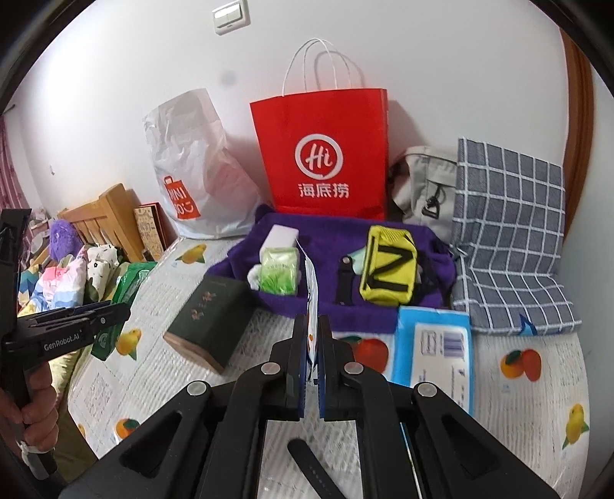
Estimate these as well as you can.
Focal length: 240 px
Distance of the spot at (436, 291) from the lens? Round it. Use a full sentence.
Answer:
The spot at (436, 291) sits 11 in from the camera.
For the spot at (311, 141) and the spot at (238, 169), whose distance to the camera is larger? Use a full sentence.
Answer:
As for the spot at (311, 141) and the spot at (238, 169), the farther away is the spot at (238, 169).
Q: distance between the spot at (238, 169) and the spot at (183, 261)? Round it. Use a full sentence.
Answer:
distance from the spot at (238, 169) to the spot at (183, 261) is roughly 9 in
